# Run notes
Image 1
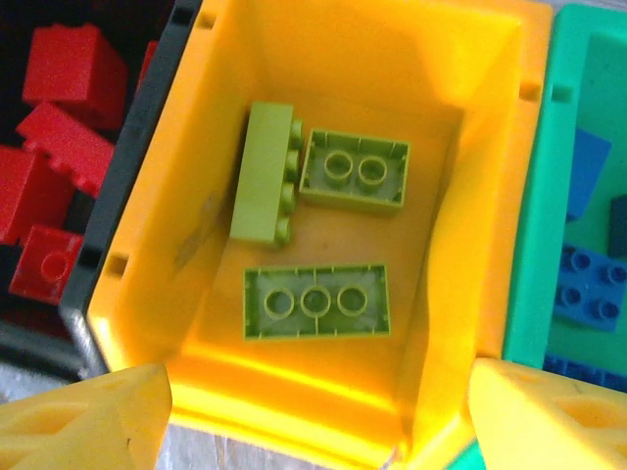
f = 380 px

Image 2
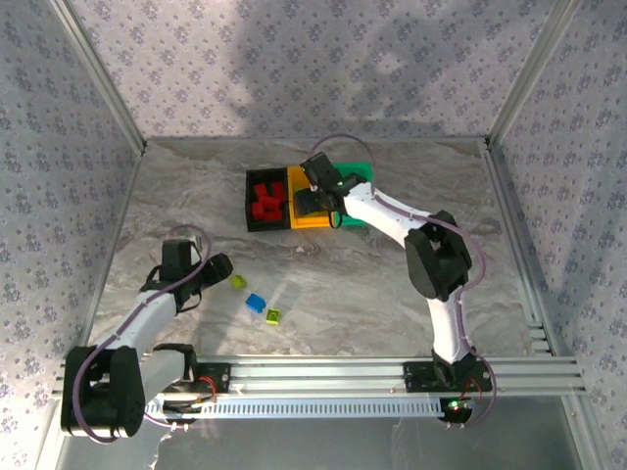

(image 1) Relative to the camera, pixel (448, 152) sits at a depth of 19.0 cm.
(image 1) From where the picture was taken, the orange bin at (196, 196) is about 14.5 cm away.
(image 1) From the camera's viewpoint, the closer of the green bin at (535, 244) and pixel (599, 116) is the green bin at (535, 244).
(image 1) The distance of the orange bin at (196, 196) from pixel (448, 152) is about 12.3 cm.
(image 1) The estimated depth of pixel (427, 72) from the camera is 15.8 cm.
